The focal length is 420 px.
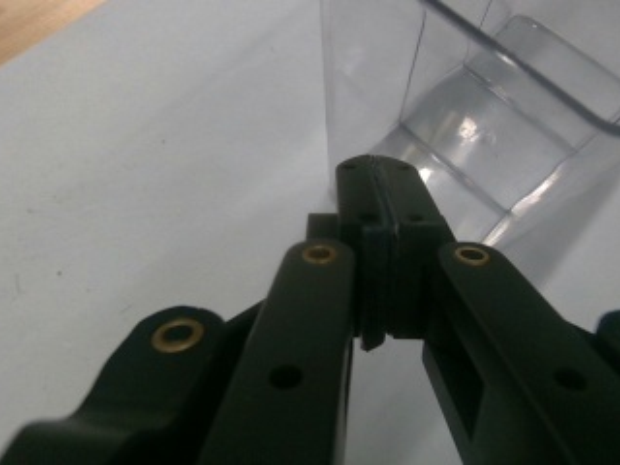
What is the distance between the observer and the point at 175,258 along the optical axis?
15.7 cm

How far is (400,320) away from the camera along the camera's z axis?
0.09 meters

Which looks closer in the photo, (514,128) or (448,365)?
(448,365)

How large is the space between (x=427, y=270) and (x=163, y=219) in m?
0.11

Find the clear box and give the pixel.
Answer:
[514,107]

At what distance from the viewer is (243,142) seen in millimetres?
173

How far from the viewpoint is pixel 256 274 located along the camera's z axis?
6.03 inches

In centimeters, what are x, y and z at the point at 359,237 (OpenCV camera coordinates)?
(1.1, 0.1, 8.8)

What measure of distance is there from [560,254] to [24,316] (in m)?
0.19

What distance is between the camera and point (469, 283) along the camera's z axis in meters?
0.07

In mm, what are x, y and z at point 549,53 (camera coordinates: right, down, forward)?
(111, -83, 185)

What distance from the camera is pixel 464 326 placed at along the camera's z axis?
67 mm

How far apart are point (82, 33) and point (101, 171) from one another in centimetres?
7.4

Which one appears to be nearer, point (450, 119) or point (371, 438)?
point (371, 438)

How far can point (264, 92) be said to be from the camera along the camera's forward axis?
0.594 feet

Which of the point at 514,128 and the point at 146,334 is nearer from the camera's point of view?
the point at 146,334

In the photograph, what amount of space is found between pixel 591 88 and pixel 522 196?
0.222ft

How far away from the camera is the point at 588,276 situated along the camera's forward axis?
0.14m
